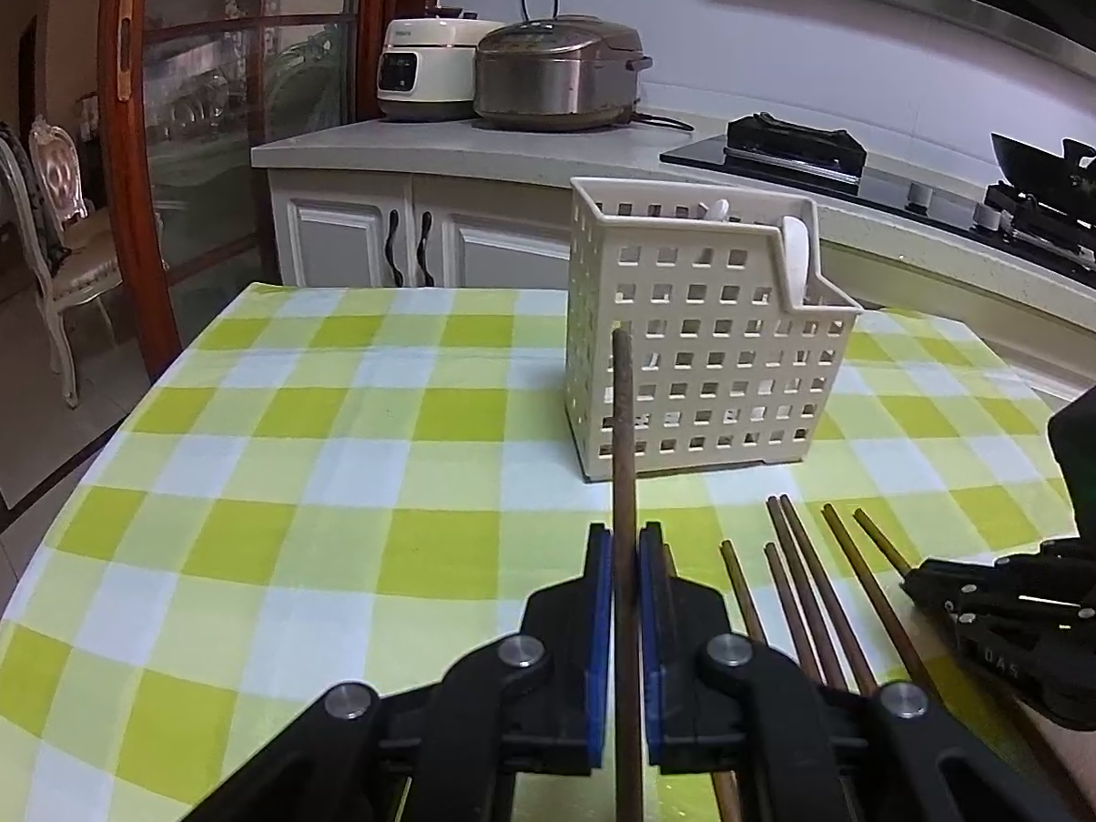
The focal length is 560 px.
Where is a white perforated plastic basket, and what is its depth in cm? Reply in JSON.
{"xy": [736, 370], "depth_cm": 28.5}
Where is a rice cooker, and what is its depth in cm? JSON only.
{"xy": [428, 57], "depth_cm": 89.1}
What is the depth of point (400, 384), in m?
0.367
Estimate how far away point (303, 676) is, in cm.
18.5
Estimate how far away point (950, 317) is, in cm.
59.4
